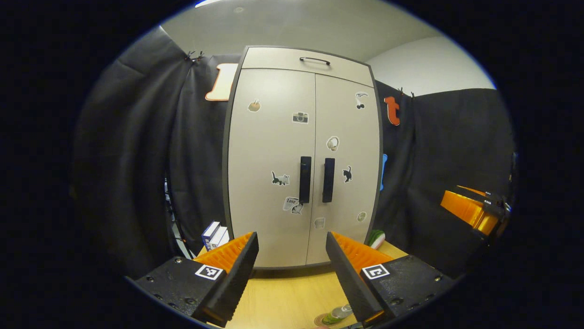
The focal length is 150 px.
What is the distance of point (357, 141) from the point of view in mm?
435

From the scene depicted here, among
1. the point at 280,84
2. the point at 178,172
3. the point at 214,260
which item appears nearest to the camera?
the point at 214,260

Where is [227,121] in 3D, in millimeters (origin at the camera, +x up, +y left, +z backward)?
(137, 179, -379)

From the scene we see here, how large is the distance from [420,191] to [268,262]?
1114 mm

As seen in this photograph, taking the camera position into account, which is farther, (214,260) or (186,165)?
(186,165)

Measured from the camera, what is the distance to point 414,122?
879mm

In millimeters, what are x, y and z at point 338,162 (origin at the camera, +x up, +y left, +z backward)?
(7, -135, -426)

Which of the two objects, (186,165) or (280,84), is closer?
(280,84)

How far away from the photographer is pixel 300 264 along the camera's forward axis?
1.430 ft

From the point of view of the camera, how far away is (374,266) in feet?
0.208

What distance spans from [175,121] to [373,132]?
3.004ft

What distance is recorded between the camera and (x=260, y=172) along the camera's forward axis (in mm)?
394

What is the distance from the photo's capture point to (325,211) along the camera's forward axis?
0.431 meters

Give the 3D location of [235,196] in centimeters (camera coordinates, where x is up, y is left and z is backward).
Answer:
(-9.7, 15.5, -38.3)

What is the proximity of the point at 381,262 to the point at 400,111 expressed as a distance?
1249 millimetres

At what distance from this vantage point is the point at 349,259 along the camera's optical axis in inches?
3.43

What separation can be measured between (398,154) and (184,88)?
145.7cm

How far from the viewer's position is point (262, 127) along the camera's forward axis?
39.0 cm

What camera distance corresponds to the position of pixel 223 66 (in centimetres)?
65.1

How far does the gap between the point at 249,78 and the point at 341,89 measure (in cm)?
30.0

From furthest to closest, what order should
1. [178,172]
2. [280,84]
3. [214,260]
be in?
[178,172] → [280,84] → [214,260]

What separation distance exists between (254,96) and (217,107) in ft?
1.418
